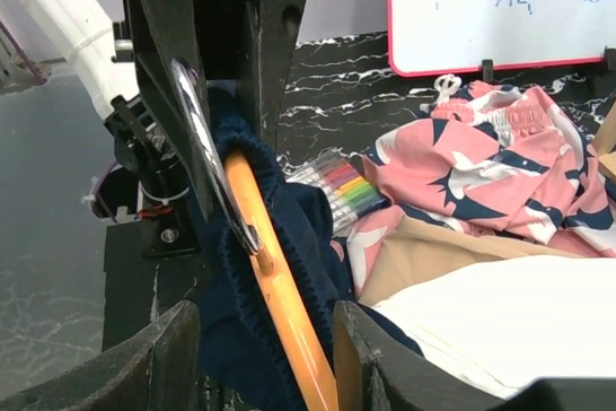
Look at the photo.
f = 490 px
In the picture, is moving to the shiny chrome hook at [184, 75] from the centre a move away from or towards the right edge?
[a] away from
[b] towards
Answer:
a
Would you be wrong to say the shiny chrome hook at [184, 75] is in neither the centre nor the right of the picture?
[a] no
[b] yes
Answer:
a
